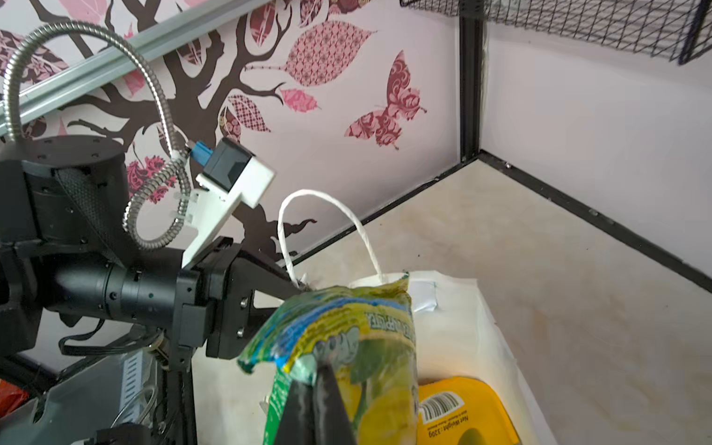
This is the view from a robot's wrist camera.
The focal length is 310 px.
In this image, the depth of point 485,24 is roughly 0.618 meters.
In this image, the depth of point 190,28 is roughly 0.389 meters.
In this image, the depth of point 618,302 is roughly 0.494 meters.
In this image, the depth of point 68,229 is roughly 0.177 meters.
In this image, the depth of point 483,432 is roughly 0.325 meters.
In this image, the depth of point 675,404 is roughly 0.412 meters.
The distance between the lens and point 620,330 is 0.472 meters.
